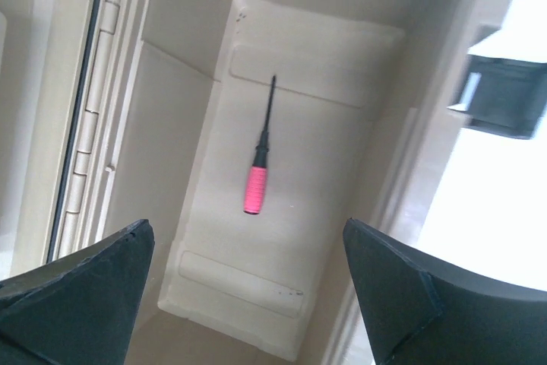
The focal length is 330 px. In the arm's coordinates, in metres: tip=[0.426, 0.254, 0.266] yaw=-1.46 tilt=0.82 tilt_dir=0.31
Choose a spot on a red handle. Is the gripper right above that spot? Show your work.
Red handle: pixel (257, 182)
Spot straight below the gripper: (292, 180)
Gap right in the image ≈ -0.039 m
Gap up in the image ≈ -0.001 m
Image right, in the arm's axes = (cos(yaw), sin(yaw)) = (cos(-1.46), sin(-1.46)) = (0.111, -0.994)
Image up, in the arm's axes = (-sin(yaw), cos(yaw)) = (0.994, 0.111)
Move = gap right · image right + gap up · image up = -0.039 · (0.111, -0.994) + (-0.001) · (0.994, 0.111) = (-0.005, 0.039) m
Goal = tip + move = (0.426, 0.254) + (-0.005, 0.039) = (0.421, 0.293) m
Length of the move = √((-0.005)² + 0.039²) = 0.039 m
Lined up (within 0.02 m)? 0.039 ≥ 0.02, so no
